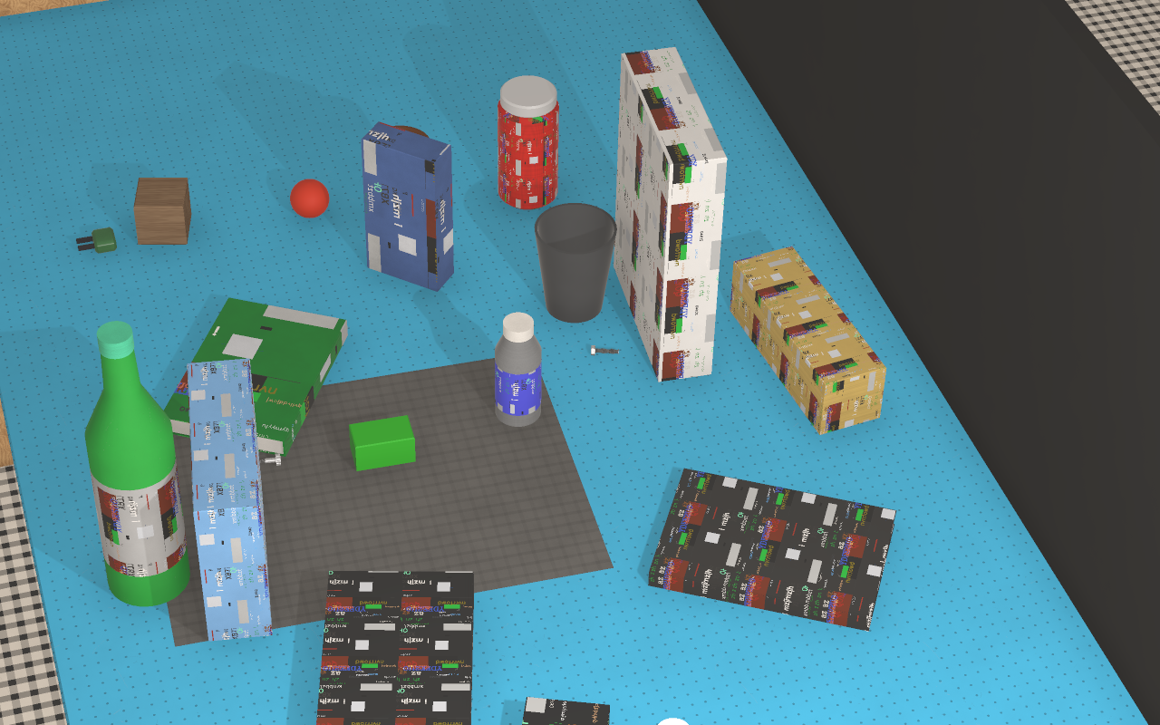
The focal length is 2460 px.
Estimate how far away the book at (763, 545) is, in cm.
230.6
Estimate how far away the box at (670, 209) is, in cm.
247.5
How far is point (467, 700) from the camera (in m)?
2.149
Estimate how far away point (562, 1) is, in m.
3.026
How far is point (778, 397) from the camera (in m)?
2.495
